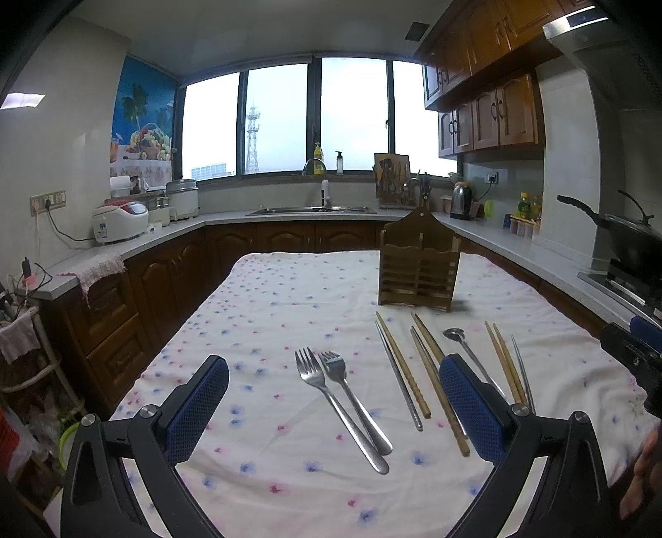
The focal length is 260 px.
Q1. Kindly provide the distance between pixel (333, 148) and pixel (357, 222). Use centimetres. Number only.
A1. 89.9

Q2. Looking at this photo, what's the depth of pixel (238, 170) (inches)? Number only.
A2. 78.1

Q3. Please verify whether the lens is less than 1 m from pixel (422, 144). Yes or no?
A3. No

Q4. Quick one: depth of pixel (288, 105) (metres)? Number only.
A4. 1.802

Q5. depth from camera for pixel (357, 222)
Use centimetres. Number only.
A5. 133.4

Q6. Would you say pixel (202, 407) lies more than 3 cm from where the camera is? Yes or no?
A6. Yes

